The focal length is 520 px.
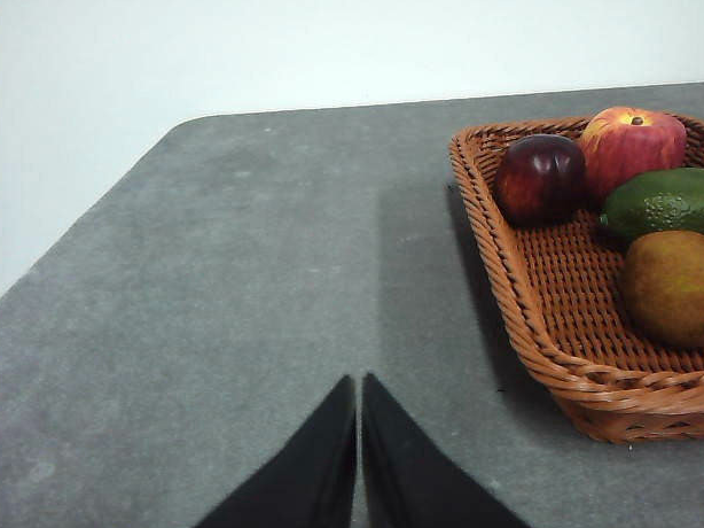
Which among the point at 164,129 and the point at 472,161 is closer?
the point at 472,161

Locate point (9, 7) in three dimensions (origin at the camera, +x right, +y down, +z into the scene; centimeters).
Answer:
(-42.3, -31.8, 64.8)

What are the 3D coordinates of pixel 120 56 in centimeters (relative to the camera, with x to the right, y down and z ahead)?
(-29.8, -26.7, 68.1)

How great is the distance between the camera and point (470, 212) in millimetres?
311

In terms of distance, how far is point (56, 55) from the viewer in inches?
26.74

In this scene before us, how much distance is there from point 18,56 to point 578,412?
30.39 inches

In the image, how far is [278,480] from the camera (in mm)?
79

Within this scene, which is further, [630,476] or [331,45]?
[331,45]

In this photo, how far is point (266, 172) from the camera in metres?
0.540

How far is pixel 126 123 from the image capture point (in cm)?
72.5

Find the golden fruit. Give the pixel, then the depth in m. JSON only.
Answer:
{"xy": [671, 286], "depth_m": 0.251}

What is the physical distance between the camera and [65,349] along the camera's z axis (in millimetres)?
326

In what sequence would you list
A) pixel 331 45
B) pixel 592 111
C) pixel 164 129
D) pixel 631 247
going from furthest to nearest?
pixel 164 129 → pixel 331 45 → pixel 592 111 → pixel 631 247

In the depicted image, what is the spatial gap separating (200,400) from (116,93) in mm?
569

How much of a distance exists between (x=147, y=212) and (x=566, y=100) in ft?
1.707

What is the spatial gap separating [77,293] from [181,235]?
0.304 ft

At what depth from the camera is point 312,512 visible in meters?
0.072

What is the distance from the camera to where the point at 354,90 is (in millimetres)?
698
